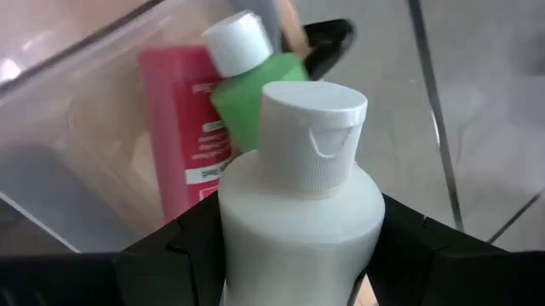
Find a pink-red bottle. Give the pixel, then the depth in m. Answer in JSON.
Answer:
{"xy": [184, 127], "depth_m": 0.150}

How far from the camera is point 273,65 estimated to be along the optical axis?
5.10 inches

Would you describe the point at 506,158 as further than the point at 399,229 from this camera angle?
Yes

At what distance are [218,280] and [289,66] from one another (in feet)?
0.31

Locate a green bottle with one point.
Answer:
(255, 93)

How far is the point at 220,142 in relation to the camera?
15.8 centimetres

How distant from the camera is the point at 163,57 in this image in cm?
14.1

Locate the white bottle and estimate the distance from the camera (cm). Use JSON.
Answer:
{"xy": [300, 212], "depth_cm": 7.0}

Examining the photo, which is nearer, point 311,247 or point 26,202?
point 311,247

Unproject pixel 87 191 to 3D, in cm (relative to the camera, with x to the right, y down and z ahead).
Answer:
(-12.7, 2.9, 18.9)

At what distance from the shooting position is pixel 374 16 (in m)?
1.23

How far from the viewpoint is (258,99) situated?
12.6cm

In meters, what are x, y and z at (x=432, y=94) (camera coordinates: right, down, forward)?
(0.889, -0.308, 1.525)

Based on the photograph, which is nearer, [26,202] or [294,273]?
[294,273]

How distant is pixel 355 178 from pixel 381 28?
139.4cm

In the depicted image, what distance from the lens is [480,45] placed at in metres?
1.60

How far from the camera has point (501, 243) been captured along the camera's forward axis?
237.3cm

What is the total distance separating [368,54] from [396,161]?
2.047 ft

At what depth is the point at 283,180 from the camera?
2.81 inches

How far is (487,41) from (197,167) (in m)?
2.07
